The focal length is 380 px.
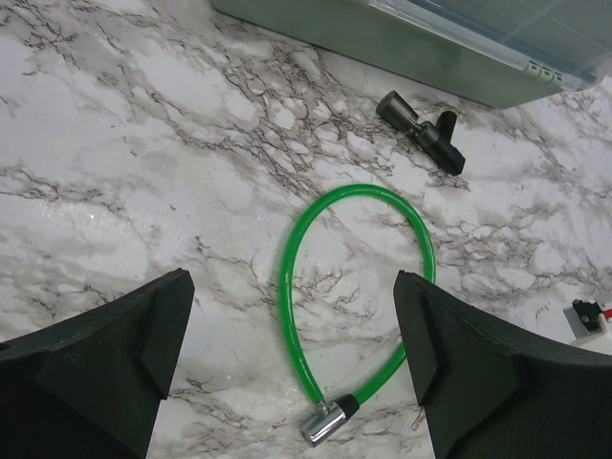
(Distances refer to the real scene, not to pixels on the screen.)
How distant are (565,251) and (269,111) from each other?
0.48 m

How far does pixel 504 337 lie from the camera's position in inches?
3.20

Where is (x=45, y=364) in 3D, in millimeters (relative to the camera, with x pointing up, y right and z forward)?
(-24, -48, 67)

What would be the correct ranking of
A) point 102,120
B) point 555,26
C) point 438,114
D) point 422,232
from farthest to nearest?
point 438,114
point 422,232
point 555,26
point 102,120

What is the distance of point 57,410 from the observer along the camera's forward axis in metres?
0.07

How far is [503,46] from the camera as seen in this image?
1.141 ft

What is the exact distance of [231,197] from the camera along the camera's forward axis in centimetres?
34.2

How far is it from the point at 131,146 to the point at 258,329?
19.2 centimetres

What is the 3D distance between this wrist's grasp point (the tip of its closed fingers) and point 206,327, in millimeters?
202

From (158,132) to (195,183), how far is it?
5.2 centimetres

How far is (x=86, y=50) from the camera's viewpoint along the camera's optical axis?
302mm

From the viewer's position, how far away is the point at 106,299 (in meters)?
0.29

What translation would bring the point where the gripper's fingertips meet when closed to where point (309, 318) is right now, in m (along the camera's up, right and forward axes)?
(-0.063, 0.007, 0.215)

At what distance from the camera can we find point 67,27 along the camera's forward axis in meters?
0.30

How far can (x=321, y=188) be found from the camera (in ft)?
1.25

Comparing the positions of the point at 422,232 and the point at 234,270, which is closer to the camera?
the point at 234,270

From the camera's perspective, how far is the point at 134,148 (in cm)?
31.1

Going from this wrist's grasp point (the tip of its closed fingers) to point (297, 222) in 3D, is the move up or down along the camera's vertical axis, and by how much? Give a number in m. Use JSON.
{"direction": "up", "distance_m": 0.030}

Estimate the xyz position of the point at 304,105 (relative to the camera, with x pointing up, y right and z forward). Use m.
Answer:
(0.131, -0.005, 0.382)

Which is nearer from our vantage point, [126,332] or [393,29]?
[126,332]

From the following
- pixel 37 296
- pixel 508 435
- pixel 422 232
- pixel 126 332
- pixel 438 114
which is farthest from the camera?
pixel 438 114

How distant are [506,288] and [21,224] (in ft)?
1.71

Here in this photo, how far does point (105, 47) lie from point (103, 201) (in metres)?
0.13

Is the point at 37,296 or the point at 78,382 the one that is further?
the point at 37,296

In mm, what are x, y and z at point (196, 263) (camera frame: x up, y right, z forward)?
(-25, -97, 324)

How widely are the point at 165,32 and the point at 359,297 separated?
0.31 m

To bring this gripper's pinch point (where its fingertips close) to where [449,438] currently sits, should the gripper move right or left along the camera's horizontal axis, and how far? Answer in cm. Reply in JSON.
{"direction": "right", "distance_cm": 4.2}
